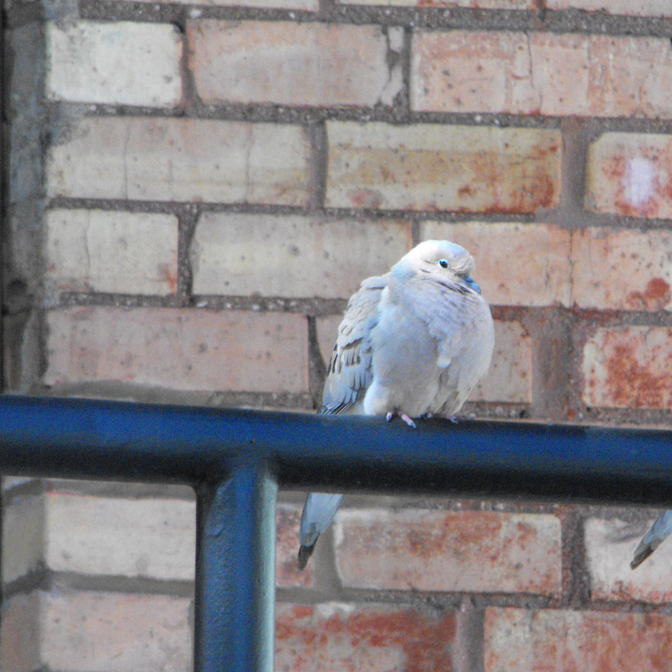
the gray mourning dove at (404, 352) grasp width: 0.10 m
